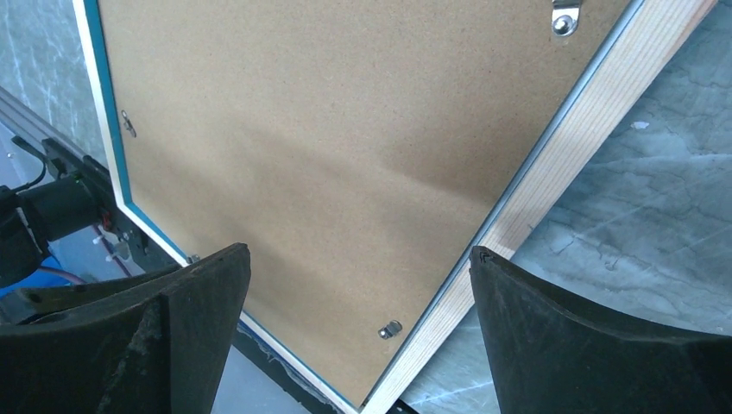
For the fingers to line up with the small metal clip at column 565, row 29, the hand should shift 7.2 centimetres to the right.
Projected onto the approach axis, the distance from the fingertips to the small metal clip at column 565, row 29 comes to 4.6 centimetres.
